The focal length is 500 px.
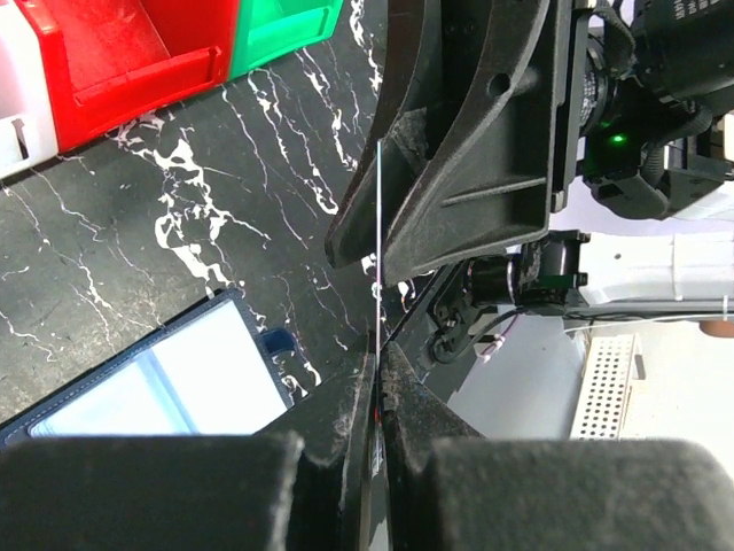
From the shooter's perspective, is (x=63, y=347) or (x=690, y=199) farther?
(x=690, y=199)

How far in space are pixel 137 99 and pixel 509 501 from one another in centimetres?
30.2

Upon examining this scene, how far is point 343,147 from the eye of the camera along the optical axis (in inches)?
18.01

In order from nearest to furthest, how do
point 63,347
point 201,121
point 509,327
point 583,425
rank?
point 63,347 → point 201,121 → point 509,327 → point 583,425

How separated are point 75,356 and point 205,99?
0.190 m

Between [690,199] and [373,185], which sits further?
[690,199]

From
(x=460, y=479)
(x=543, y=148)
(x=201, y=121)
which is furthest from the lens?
(x=201, y=121)

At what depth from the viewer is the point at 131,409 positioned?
0.956 feet

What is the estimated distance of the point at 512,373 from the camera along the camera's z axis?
704 mm

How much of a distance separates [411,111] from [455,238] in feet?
0.187

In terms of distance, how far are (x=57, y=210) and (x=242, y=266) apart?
0.124 metres

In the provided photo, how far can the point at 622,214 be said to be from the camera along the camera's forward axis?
305 millimetres

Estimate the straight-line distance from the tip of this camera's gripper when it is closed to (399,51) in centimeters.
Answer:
13.0

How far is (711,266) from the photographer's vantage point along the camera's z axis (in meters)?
0.432

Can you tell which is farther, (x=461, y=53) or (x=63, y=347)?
(x=63, y=347)

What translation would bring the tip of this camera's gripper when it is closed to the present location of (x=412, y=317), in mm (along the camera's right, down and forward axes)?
(46, 25, 374)

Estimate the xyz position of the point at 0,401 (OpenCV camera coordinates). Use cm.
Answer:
(-18.4, 6.3, 25.2)

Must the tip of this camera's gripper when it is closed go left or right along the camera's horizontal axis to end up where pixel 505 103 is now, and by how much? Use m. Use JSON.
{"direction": "right", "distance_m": 0.050}

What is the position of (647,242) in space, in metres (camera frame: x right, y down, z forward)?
(0.274, -0.032, 0.473)

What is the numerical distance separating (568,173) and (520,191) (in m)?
0.029

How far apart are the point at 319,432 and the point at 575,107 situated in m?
0.180

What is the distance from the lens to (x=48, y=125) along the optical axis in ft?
0.774

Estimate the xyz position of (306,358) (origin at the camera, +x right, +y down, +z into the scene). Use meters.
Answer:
(-0.049, 0.068, 0.410)

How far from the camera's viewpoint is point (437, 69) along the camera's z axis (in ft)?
0.684

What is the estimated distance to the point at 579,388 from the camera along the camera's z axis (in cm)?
91.3

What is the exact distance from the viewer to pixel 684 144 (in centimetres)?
28.4

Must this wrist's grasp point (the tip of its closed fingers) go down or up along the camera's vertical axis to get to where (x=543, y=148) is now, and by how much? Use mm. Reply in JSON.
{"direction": "up", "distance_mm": 68}
